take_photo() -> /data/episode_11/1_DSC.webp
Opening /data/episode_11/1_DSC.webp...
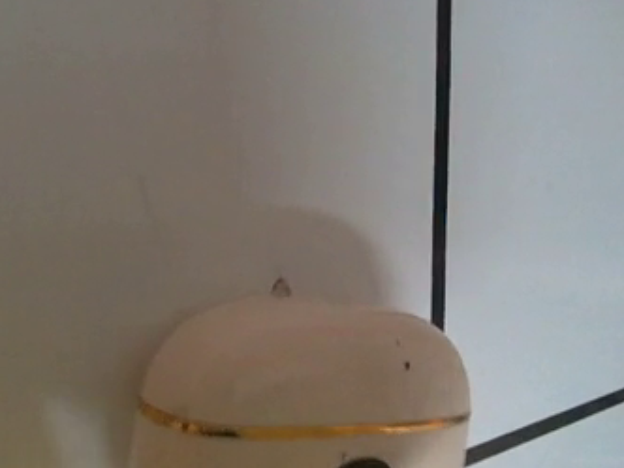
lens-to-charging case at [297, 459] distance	9.4 cm
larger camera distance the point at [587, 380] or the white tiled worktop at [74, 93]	the point at [587, 380]
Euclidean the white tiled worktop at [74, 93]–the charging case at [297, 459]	5.5 cm
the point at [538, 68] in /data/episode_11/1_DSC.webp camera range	15.6 cm
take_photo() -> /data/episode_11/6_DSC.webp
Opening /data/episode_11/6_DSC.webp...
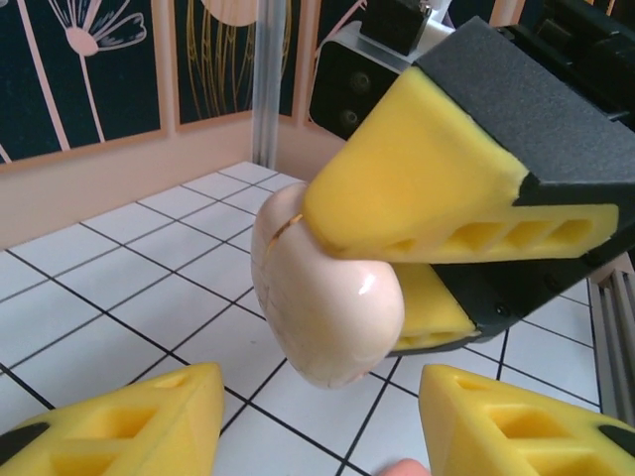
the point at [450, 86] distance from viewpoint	7.6 cm
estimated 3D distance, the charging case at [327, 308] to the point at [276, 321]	2.5 cm
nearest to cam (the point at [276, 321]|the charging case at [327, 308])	the charging case at [327, 308]
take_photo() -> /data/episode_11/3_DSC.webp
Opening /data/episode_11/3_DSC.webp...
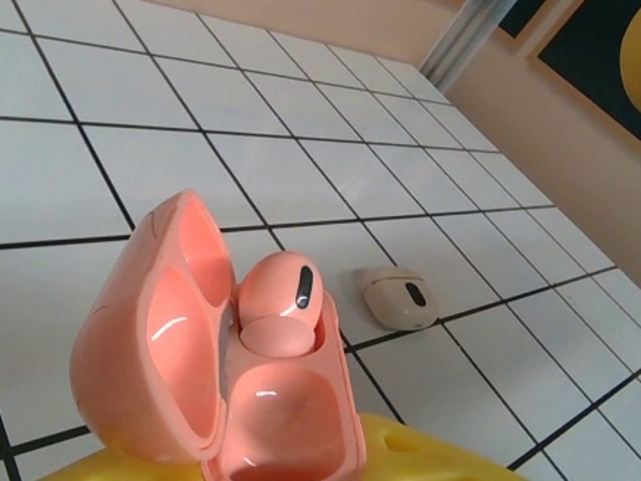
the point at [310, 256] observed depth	39.5 cm
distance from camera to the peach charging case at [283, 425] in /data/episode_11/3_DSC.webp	8.0 cm
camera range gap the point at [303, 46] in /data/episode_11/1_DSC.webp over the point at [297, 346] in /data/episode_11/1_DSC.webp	2.1 cm
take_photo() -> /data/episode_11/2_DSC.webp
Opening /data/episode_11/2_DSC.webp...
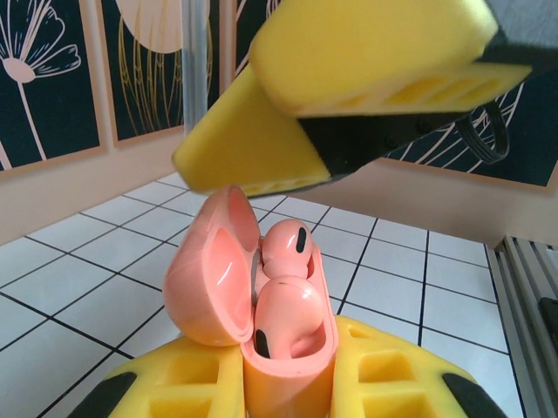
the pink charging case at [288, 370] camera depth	6.6 cm
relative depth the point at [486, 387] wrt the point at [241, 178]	24.2 cm
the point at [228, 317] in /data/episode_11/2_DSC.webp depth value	6.7 cm
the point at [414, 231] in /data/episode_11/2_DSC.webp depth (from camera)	67.0 cm
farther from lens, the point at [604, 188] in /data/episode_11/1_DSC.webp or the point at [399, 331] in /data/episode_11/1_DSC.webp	the point at [604, 188] in /data/episode_11/1_DSC.webp
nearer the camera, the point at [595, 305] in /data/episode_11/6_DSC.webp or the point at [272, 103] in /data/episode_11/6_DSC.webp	the point at [595, 305] in /data/episode_11/6_DSC.webp
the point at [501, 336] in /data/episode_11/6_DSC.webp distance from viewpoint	48.0 cm
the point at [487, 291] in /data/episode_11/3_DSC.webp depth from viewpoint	49.5 cm
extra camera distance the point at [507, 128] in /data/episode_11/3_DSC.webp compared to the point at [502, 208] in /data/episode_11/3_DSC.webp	20.3 cm
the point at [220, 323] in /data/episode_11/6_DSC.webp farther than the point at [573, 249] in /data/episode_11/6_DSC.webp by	35.3 cm
